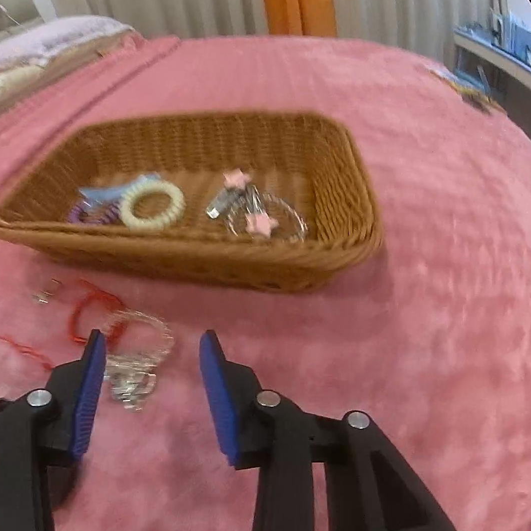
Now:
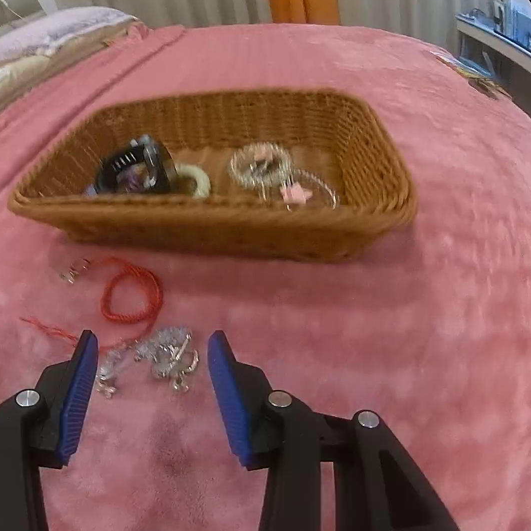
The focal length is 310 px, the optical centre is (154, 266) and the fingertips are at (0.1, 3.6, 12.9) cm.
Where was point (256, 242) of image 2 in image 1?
[217, 271]
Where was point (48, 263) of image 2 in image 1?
[25, 282]
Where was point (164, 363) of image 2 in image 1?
[122, 386]
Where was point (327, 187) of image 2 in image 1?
[297, 214]
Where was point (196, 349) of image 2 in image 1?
[155, 373]
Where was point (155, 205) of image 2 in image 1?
[117, 236]
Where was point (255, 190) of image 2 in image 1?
[222, 219]
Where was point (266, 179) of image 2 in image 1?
[234, 207]
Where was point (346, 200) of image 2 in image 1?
[315, 227]
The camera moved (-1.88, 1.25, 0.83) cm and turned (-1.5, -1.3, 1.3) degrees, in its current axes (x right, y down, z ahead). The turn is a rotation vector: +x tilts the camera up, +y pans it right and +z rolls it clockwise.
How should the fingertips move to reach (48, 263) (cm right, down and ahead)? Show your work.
In image 1: (25, 282)
Lens distortion: too large to triangulate
Estimated depth ≈ 25.0 cm
Right of the camera ≈ -8.9 cm
Down from the camera ≈ -0.2 cm
From the fingertips = (right, down, depth) − fingertips = (-8.9, -0.2, 25.0) − (0.1, 3.6, 12.9) = (-9.0, -3.8, 12.1) cm
Between the fingers? no
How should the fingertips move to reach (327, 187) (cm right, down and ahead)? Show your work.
In image 1: (297, 214)
Lens distortion: too large to triangulate
Estimated depth ≈ 20.2 cm
Right of the camera ≈ 13.0 cm
Down from the camera ≈ -5.9 cm
From the fingertips = (right, down, depth) − fingertips = (13.0, -5.9, 20.2) − (0.1, 3.6, 12.9) = (12.9, -9.5, 7.3) cm
Between the fingers? no
